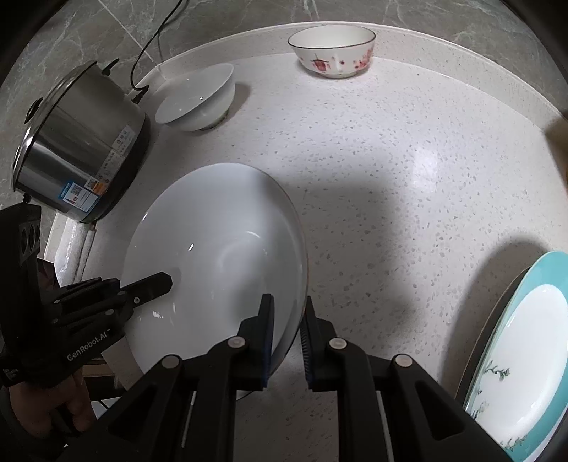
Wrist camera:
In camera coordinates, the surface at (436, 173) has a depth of 0.161 meters.
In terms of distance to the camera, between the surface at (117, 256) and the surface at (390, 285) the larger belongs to the surface at (117, 256).
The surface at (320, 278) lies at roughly 0.168 meters from the camera.
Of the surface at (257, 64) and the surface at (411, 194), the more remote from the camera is the surface at (257, 64).
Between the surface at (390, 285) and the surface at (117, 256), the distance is 0.347 meters.
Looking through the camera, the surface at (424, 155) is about 0.168 meters away.
